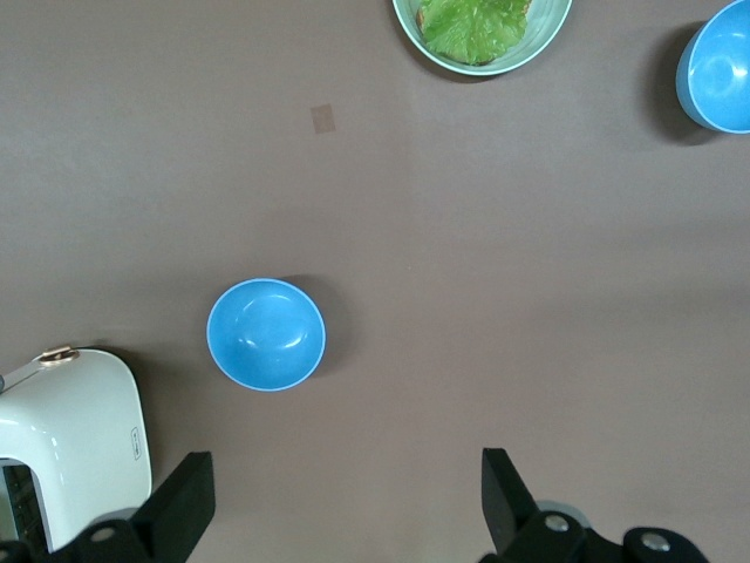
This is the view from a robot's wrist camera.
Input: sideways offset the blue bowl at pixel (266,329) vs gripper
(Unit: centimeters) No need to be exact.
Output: Left by 13 cm.
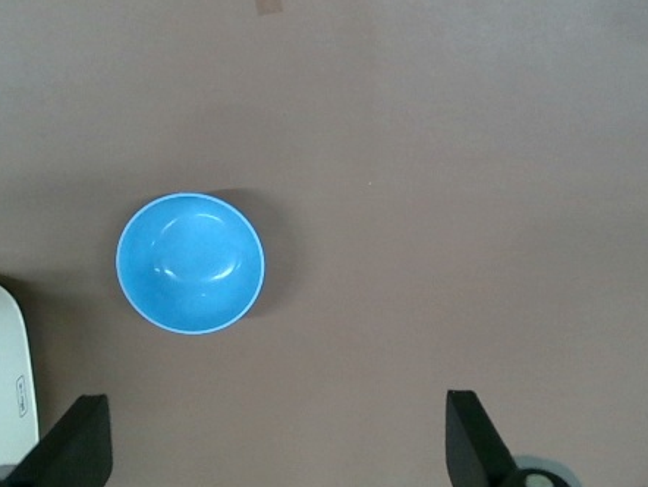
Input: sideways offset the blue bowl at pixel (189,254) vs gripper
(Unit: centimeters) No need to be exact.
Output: Left by 12 cm.
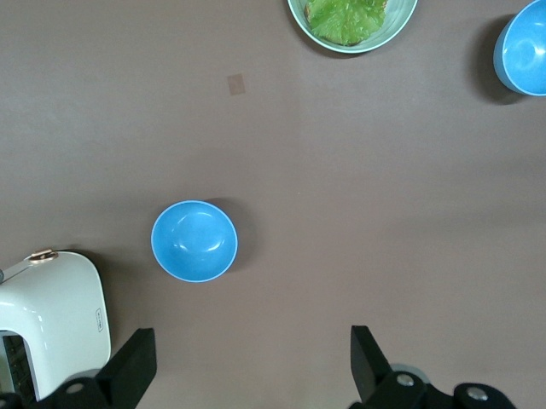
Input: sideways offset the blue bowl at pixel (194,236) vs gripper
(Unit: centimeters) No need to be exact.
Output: Left by 13 cm.
